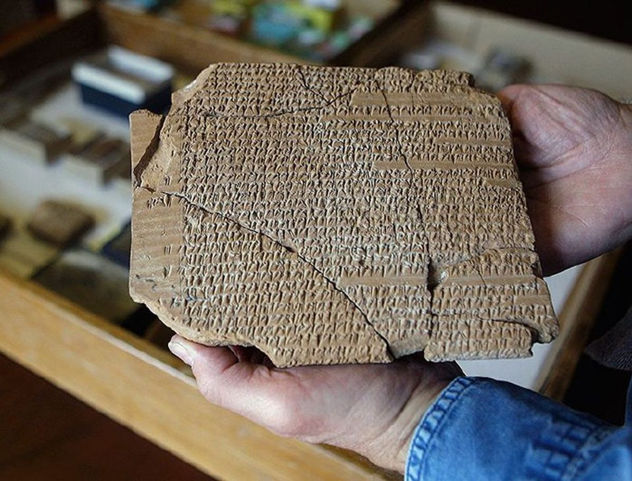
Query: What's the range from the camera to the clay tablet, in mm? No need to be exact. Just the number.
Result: 532
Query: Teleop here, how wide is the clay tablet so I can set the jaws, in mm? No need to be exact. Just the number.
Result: 205
